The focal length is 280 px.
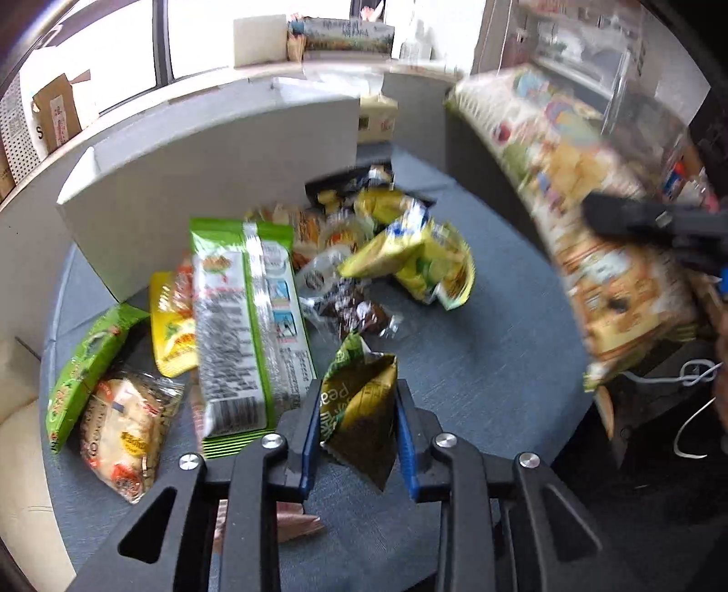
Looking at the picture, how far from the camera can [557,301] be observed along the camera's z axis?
0.789ft

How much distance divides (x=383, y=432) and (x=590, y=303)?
10.1 centimetres

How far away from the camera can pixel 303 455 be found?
0.072 metres

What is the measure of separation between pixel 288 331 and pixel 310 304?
52 millimetres

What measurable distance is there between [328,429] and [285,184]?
9.12 inches

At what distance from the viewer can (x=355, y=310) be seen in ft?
0.642

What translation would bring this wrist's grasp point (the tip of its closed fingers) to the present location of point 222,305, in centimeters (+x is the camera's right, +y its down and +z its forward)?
(-7.5, -4.0, 1.1)

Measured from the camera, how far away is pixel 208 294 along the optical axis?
0.459ft

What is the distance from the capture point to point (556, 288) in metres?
0.251

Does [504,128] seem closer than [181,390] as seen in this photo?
Yes

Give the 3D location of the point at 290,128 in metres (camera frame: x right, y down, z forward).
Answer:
(-0.060, -0.163, 0.199)

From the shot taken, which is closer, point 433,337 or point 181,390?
point 181,390

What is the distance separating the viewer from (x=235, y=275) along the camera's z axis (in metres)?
0.154

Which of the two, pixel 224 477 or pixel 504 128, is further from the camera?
pixel 504 128

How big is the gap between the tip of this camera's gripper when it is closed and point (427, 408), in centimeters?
6.7

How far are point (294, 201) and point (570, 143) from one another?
9.83 inches

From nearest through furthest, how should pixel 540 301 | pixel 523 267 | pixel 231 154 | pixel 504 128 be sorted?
pixel 504 128 < pixel 231 154 < pixel 540 301 < pixel 523 267

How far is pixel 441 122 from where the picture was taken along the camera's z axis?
1.899ft

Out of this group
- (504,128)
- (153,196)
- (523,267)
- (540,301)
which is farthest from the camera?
(523,267)

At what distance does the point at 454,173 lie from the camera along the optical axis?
2.468ft

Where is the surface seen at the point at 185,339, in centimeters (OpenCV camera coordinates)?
(-10.3, 1.4, 14.3)

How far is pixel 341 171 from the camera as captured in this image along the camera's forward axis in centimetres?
27.5

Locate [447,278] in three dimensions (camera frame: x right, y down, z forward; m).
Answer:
(0.061, -0.026, 0.185)

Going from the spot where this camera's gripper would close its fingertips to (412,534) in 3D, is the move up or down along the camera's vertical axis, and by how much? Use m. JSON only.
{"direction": "down", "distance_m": 0.093}

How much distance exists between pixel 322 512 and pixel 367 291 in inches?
6.36

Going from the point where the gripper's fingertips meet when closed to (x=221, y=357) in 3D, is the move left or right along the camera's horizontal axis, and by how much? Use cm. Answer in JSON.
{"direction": "left", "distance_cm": 7.0}

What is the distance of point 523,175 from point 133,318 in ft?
0.865
